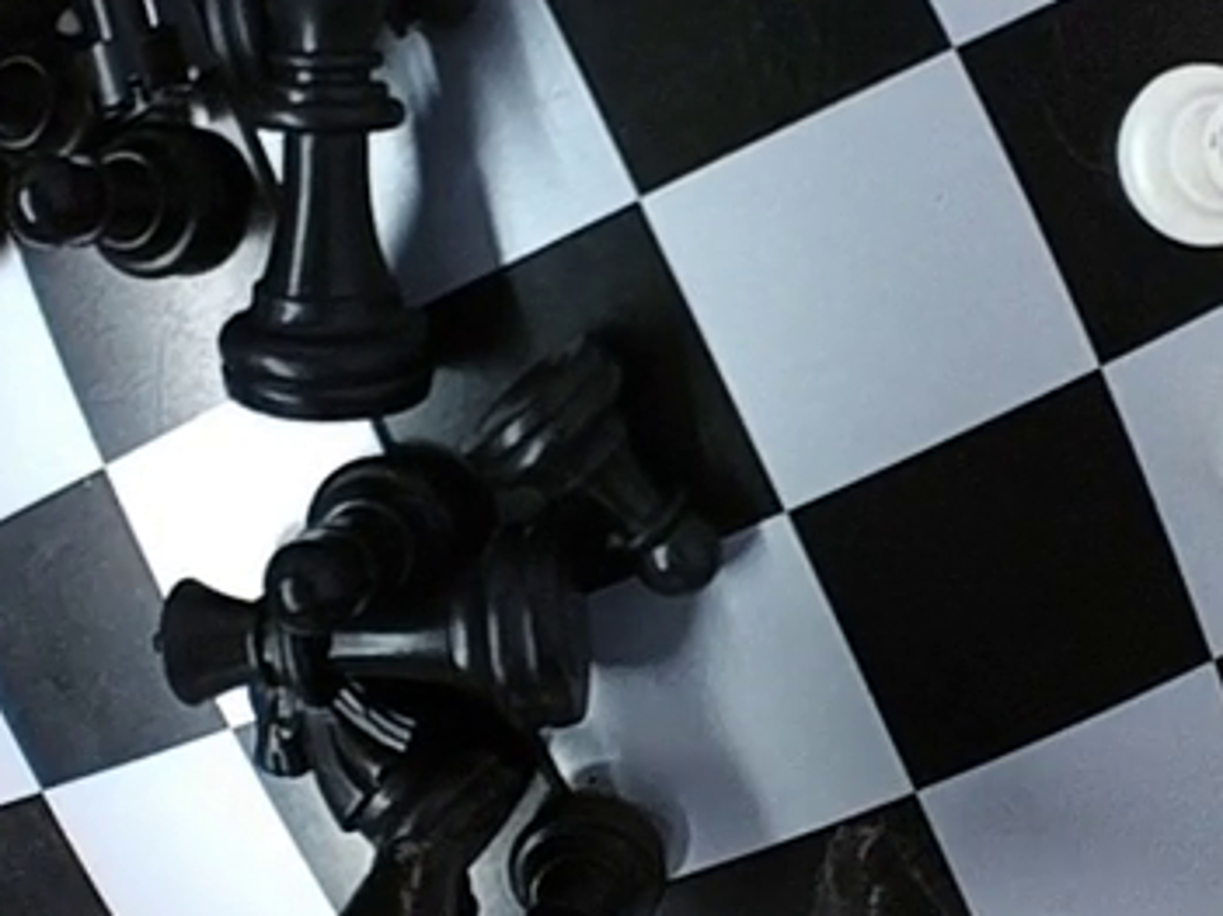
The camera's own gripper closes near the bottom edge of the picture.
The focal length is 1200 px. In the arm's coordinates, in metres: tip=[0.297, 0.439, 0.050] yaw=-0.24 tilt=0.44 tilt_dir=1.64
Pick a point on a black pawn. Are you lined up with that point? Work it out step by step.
Black pawn: pixel (590, 855)
Going straight down, the gripper lands at: (664, 803)
Gap right in the image ≈ -0.006 m
Gap up in the image ≈ -0.004 m
Image right, in the arm's axes = (cos(yaw), sin(yaw)) = (cos(-0.24), sin(-0.24)) = (0.971, -0.238)
Image up, in the arm's axes = (-sin(yaw), cos(yaw)) = (0.238, 0.971)
Move = gap right × image right + gap up × image up = -0.006 × (0.971, -0.238) + (-0.004) × (0.238, 0.971) = (-0.007, -0.002) m
Goal = tip + move = (0.297, 0.439) + (-0.007, -0.002) = (0.290, 0.437) m
Length of the move = √((-0.007)² + (-0.002)²) = 0.007 m
Lined up (within 0.02 m)? 0.007 < 0.02, so yes
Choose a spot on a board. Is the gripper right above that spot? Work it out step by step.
Board: pixel (761, 127)
Going straight down, the gripper lands at: (664, 803)
Gap right in the image ≈ 0.010 m
Gap up in the image ≈ 0.065 m
Image right, in the arm's axes = (cos(yaw), sin(yaw)) = (cos(-0.24), sin(-0.24)) = (0.971, -0.238)
Image up, in the arm's axes = (-sin(yaw), cos(yaw)) = (0.238, 0.971)
Move = gap right × image right + gap up × image up = 0.010 × (0.971, -0.238) + 0.065 × (0.238, 0.971) = (0.025, 0.061) m
Goal = tip + move = (0.297, 0.439) + (0.025, 0.061) = (0.322, 0.500) m
Length of the move = √(0.025² + 0.061²) = 0.066 m
Lined up (within 0.02 m)? 0.066 ≥ 0.02, so no
